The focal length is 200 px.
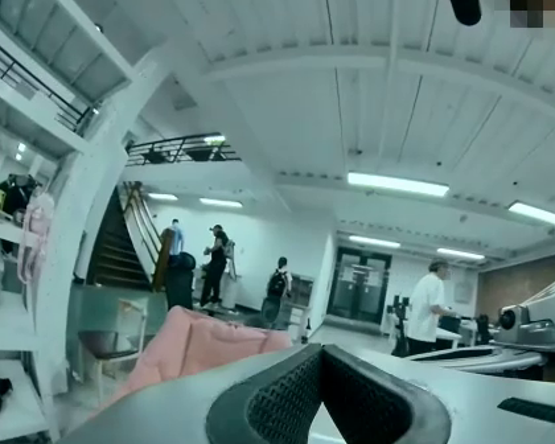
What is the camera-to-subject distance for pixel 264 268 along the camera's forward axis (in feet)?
13.228

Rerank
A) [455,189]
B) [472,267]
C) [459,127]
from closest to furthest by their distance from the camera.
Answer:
[459,127]
[455,189]
[472,267]

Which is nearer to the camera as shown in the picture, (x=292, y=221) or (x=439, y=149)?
(x=439, y=149)

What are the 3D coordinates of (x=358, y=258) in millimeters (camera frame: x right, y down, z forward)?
(1931, 857, 4427)

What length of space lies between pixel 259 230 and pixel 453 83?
3929 mm

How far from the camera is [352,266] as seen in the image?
4440 millimetres

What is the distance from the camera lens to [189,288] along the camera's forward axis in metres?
1.987

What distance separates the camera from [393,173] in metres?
2.378

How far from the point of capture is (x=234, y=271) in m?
3.907

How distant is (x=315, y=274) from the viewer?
12.205 feet

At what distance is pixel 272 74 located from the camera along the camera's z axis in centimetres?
170.5

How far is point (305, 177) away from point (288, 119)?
44.91 inches

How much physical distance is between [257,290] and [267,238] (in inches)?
42.94

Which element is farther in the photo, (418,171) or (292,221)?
(292,221)

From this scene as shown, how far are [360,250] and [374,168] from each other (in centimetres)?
256.8

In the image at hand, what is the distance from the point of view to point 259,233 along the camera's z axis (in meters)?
4.309

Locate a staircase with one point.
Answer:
[115,247]

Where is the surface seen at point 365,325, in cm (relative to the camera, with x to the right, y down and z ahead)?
(200.5, 243.3, 395.7)
